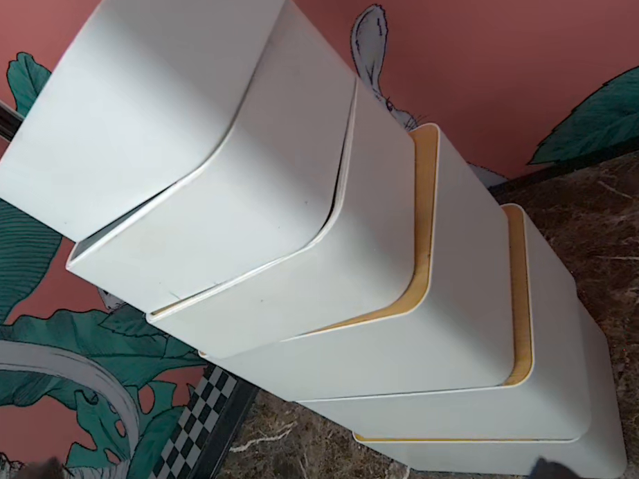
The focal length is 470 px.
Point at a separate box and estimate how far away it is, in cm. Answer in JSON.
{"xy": [347, 274], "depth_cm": 22.6}
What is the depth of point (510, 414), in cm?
30.6
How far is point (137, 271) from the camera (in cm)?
26.2
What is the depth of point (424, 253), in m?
0.242
